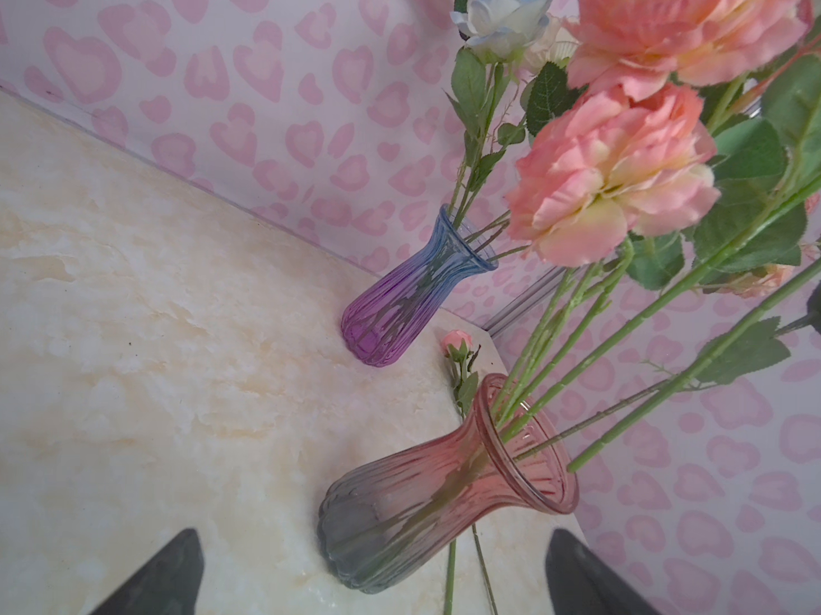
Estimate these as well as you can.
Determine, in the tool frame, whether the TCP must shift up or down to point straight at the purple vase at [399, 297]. down
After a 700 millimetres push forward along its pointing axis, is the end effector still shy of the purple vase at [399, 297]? No
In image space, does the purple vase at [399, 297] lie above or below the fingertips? Above
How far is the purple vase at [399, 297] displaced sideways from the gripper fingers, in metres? 0.045 to the right
